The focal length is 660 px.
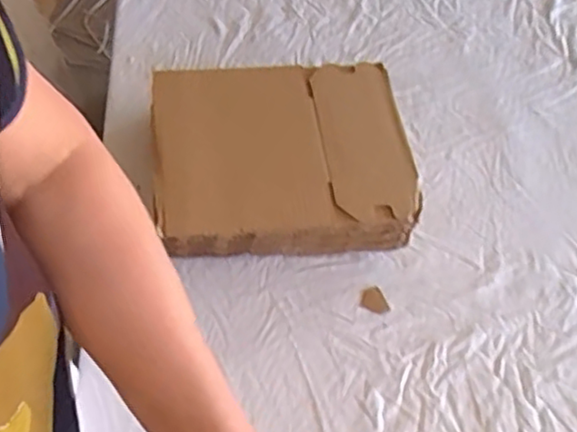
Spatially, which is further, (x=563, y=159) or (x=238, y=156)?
(x=563, y=159)

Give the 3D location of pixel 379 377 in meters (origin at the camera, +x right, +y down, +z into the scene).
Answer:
(0.095, 0.169, 0.692)

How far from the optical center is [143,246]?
1.276 ft

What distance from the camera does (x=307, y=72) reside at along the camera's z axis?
83.1 centimetres

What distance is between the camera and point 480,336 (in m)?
0.724

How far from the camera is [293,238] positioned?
71.6 centimetres

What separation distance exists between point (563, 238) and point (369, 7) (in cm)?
47.4

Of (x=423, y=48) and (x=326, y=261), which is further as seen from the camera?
(x=423, y=48)

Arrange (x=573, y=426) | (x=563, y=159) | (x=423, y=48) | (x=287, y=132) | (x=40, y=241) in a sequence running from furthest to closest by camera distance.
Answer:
1. (x=423, y=48)
2. (x=563, y=159)
3. (x=287, y=132)
4. (x=573, y=426)
5. (x=40, y=241)

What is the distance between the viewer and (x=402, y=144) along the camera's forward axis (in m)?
0.764

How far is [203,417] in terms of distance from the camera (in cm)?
38.1

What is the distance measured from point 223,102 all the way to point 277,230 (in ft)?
0.601

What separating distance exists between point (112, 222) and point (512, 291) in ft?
1.728

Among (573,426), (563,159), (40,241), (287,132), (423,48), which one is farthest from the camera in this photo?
(423,48)

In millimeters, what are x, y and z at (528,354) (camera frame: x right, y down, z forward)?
(258, 149, 714)

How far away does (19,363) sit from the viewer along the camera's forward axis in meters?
0.338

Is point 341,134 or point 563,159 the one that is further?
point 563,159

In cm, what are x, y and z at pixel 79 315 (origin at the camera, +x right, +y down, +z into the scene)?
(-12.4, 5.9, 38.7)

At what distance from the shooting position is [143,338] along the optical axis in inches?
15.08

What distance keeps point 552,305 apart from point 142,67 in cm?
61.9

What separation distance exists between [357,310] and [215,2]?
0.564m

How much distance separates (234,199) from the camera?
27.47 inches

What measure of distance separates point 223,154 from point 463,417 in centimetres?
37.5
